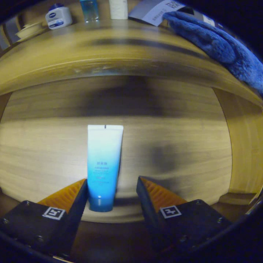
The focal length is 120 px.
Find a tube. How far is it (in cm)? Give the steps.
Location: (104, 164)
Edges: (87, 168), (119, 169)
Span in pixels = √((119 − 87)² + (169 − 168)²) = 32 px
Actual span ≈ 3.6 cm
Distance = focal length × actual span ÷ span in pixels = 120 × 3.6 ÷ 32 = 13.5 cm
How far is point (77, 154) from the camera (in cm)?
15.9
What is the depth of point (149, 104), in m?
0.176
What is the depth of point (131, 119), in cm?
17.0
